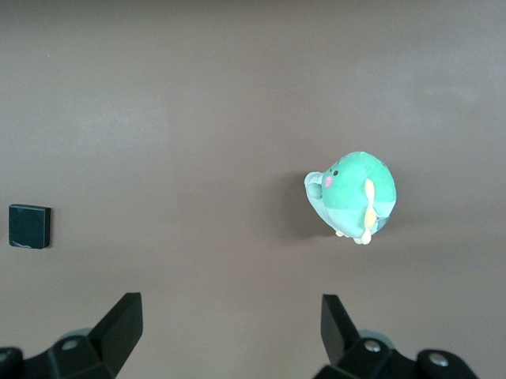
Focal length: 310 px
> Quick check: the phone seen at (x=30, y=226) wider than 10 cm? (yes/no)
no
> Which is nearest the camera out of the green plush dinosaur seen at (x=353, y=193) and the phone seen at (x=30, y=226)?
The green plush dinosaur.
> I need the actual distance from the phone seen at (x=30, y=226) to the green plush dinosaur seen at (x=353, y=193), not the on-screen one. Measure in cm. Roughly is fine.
Somewhere around 61 cm.
